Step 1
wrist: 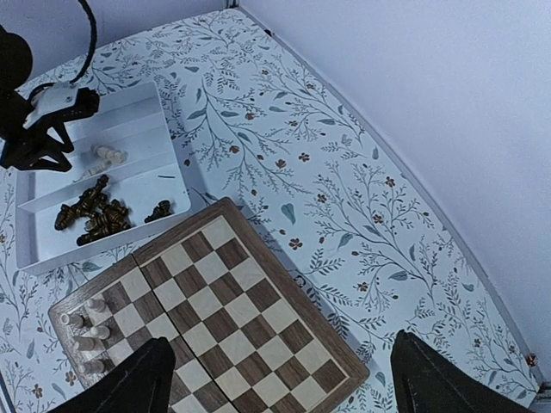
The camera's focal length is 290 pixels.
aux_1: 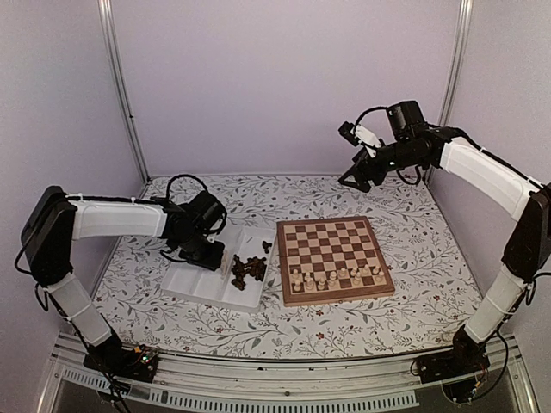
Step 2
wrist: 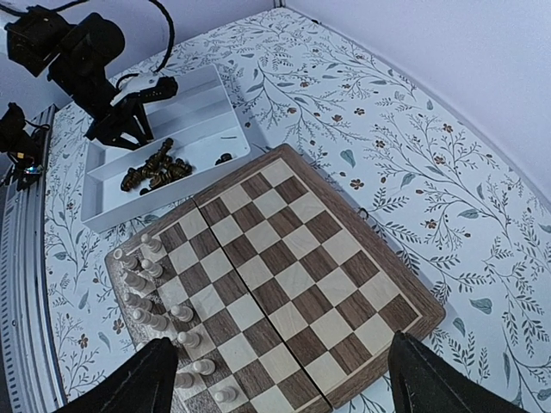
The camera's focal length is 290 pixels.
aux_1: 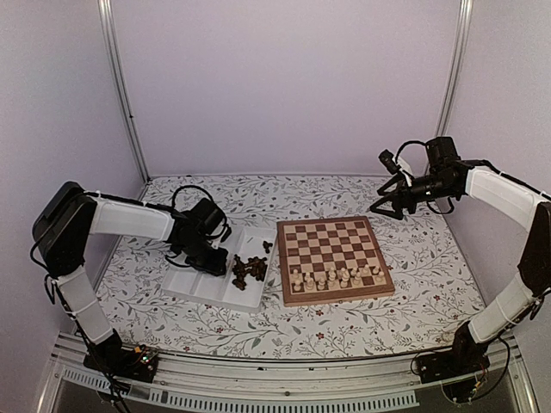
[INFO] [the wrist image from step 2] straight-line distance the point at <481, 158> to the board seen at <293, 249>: 31.6 centimetres.
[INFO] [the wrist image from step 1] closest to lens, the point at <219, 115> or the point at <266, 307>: The point at <266, 307>.
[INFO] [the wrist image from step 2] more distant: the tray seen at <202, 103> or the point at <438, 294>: The tray seen at <202, 103>.
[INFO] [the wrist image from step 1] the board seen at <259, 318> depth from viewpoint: 31.1 centimetres.
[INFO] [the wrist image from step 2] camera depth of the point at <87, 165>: 41.7 centimetres.
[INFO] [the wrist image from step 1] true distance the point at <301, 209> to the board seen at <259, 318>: 16.4 centimetres.
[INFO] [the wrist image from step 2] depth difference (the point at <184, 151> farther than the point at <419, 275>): 14.4 centimetres.
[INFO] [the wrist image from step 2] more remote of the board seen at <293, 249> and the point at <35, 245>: The point at <35, 245>.
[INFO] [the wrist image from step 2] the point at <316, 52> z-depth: 54.8 centimetres.
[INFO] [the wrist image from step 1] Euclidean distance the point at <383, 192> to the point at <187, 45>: 49.9 centimetres.
